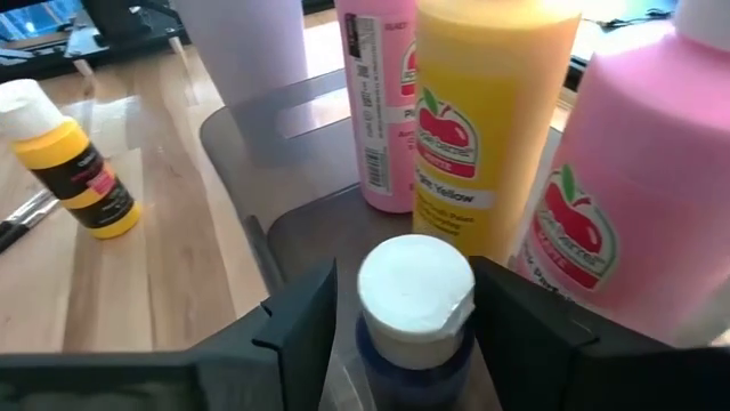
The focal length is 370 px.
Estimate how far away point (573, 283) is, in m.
0.099
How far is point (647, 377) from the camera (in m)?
0.045
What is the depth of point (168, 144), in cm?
31.5
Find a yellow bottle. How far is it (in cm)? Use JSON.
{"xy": [493, 43], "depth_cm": 9.7}
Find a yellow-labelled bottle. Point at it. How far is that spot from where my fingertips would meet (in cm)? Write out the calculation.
Where the fingertips would meet: at (408, 268), depth ≈ 10.9 cm
Yellow-labelled bottle: at (57, 153), depth ≈ 19.8 cm
Forward = object depth - fingertip depth = 19.8 - 10.9 = 8.9 cm
Right of the fingertips ≈ -18.1 cm
Down from the fingertips ≈ -4.6 cm
Total distance = sqrt(forward^2 + right^2 + down^2) = sqrt(8.9^2 + (-18.1)^2 + (-4.6)^2) = 20.7 cm
